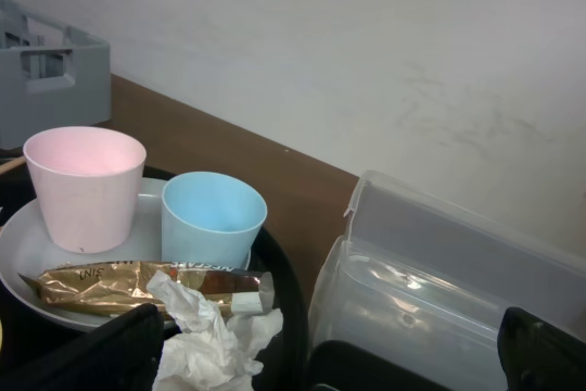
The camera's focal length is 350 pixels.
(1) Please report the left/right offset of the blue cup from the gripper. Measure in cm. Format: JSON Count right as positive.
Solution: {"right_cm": -10.0}
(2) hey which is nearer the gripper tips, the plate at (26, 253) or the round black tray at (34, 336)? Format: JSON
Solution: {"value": "round black tray"}
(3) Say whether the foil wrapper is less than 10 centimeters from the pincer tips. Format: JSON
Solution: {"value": false}
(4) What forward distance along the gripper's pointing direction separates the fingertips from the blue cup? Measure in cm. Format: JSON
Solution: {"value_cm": 20.0}
